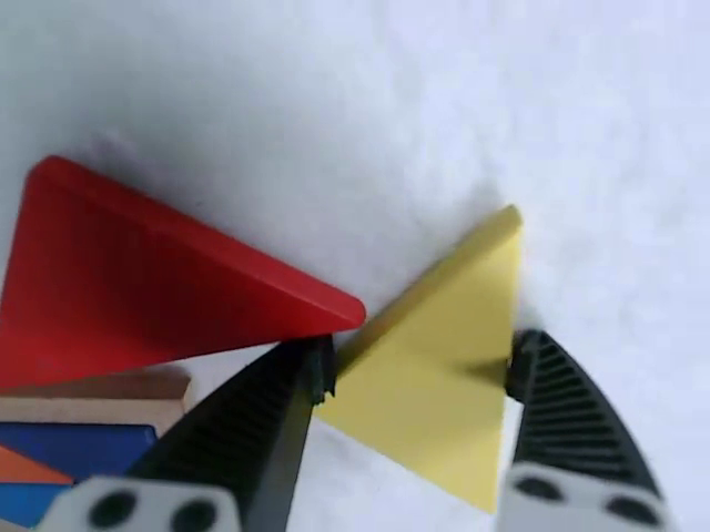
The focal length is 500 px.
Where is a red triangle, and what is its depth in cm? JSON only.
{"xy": [119, 283], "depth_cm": 10.0}
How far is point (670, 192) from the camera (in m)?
0.093
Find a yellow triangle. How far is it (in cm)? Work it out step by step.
Location: (419, 394)
Endpoints: (348, 343), (506, 359)
Apparent size = √((506 − 348)² + (359 − 343)²) = 159 px
True size ≈ 3.6 cm
Distance from the camera = focal length × true size / apparent size = 500 × 3.6 / 159 = 11.3 cm
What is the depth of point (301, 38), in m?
0.081
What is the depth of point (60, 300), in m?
0.103
